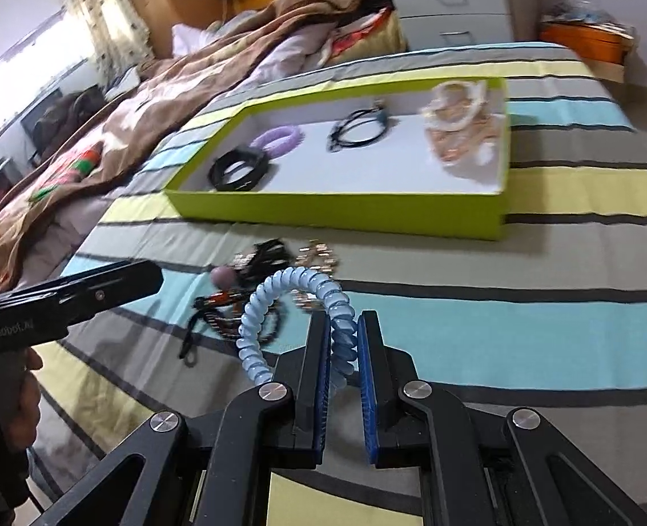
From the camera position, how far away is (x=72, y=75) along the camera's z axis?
75.32 inches

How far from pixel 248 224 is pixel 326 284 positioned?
0.150m

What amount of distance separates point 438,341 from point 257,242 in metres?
0.146

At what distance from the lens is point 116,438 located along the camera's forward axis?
17.3cm

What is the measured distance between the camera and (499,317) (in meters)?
0.148

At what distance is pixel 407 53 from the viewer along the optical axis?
15.80 inches

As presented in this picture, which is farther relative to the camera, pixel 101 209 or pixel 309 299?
pixel 101 209

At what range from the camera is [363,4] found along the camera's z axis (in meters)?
0.982

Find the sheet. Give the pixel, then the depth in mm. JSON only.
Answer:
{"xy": [514, 320], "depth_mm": 145}

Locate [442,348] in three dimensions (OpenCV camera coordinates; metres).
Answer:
(0.054, 0.039, 0.151)

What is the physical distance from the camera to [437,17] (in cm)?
83.6

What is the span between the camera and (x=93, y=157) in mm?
833

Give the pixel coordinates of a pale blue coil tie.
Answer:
(286, 302)

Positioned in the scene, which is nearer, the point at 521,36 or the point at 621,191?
the point at 621,191

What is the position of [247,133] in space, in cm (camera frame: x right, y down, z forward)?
(-8.7, -14.3, 37.0)

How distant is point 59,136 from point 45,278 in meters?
1.864

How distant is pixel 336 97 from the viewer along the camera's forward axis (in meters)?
0.311

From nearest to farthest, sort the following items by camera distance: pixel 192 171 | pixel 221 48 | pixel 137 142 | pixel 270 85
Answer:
pixel 192 171
pixel 270 85
pixel 137 142
pixel 221 48

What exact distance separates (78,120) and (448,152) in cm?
260.1

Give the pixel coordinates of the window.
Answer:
[29,74]
